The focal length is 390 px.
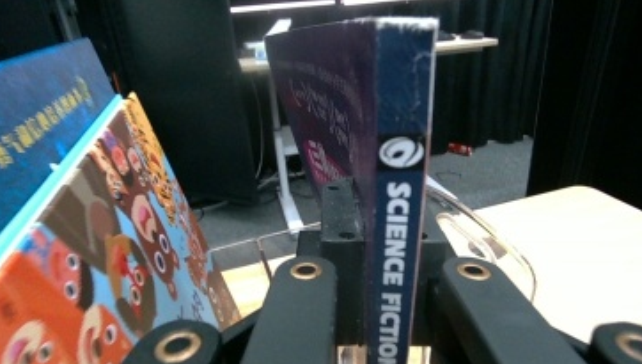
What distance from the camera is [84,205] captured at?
0.138 metres

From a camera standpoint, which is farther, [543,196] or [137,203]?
[543,196]

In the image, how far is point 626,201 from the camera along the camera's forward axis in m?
1.407

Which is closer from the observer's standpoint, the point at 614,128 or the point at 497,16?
the point at 614,128

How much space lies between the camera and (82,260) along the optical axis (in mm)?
124

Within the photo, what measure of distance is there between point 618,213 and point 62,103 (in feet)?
2.162

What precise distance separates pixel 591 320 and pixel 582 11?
4.166 feet

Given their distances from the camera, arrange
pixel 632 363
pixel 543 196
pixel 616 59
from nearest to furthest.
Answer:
pixel 632 363
pixel 543 196
pixel 616 59

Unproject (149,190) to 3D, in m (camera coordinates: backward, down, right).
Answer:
(-0.217, 0.005, -0.096)

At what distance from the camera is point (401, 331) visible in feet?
0.229

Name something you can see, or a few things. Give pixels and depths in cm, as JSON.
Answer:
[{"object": "science fiction book", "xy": [401, 196], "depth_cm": 5.8}]

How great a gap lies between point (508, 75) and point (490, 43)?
3.256ft

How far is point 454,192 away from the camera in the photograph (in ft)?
6.615

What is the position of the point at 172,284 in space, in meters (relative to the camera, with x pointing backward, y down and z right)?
(-0.199, 0.053, -0.077)

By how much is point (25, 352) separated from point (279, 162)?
69.77 inches

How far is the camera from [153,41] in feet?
5.237

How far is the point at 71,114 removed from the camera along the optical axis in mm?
176

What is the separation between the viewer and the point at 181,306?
20.2 cm
